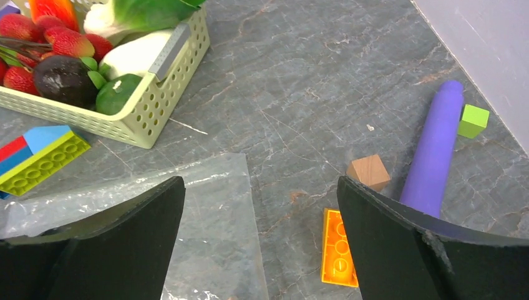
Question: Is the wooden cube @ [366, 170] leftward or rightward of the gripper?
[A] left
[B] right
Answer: [B]

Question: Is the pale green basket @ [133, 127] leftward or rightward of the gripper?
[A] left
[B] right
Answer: [A]

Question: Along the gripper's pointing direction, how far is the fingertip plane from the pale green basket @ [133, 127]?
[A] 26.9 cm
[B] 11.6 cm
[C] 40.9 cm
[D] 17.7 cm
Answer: [B]

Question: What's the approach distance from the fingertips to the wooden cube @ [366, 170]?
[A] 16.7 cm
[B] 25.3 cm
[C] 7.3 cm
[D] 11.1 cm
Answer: [C]

